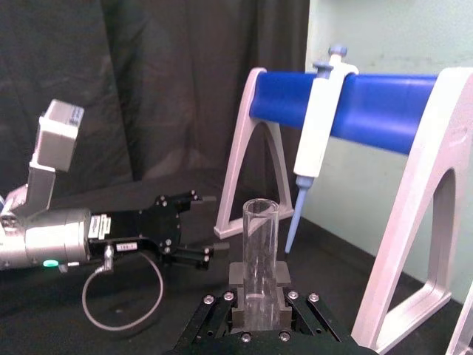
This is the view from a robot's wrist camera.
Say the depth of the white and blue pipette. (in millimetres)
Approx. 294 millimetres.
